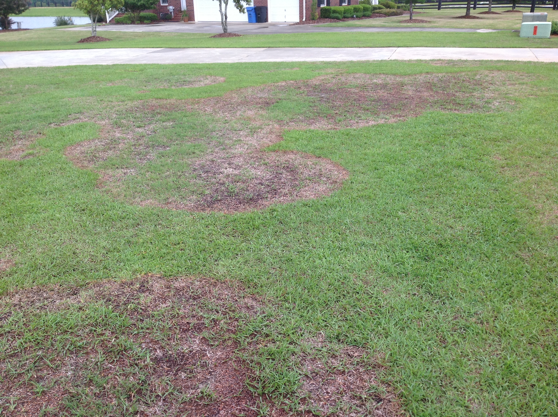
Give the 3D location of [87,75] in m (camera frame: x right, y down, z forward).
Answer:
(-5.16, -3.57, 11.30)

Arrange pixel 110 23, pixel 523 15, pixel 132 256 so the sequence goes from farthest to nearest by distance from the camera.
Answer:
pixel 110 23 > pixel 523 15 > pixel 132 256

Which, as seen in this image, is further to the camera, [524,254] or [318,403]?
[524,254]

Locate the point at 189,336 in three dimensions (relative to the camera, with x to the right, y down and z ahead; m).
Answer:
(-0.54, 0.77, 2.53)

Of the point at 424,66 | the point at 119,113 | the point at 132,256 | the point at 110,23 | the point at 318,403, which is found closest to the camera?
the point at 318,403

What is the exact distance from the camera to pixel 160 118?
7.16 meters

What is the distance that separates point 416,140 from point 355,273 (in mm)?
3329

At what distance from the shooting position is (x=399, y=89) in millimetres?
8719

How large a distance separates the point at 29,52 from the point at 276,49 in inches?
403

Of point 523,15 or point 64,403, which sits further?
point 523,15

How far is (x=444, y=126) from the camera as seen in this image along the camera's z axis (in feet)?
20.6

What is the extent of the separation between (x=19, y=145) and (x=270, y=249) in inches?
184

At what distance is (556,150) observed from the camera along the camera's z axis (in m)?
5.22

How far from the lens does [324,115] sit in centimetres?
709

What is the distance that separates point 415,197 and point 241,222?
5.69 ft

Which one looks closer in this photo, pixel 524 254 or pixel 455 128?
pixel 524 254

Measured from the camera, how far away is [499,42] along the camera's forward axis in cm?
1531

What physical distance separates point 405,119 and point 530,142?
73.6 inches

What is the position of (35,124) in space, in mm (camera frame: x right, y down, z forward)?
(-4019, -1385, 6934)

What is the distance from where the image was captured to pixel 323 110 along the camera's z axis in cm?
736

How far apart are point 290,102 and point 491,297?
5.90 meters

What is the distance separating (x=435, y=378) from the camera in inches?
86.1

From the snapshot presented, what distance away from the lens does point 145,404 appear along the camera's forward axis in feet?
6.93
